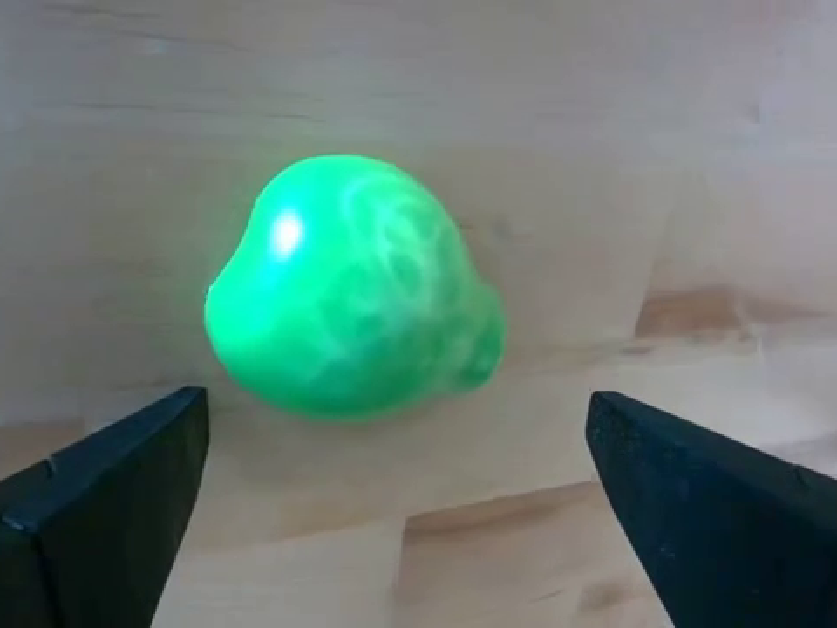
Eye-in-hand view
(1) Estimate depth: the green toy fruit at pixel (349, 286).
Solution: It's about 3 inches away.
(2) Is the breadth of the green toy fruit at pixel (349, 286) smaller than 2.3 inches? Yes or no?
Solution: Yes.
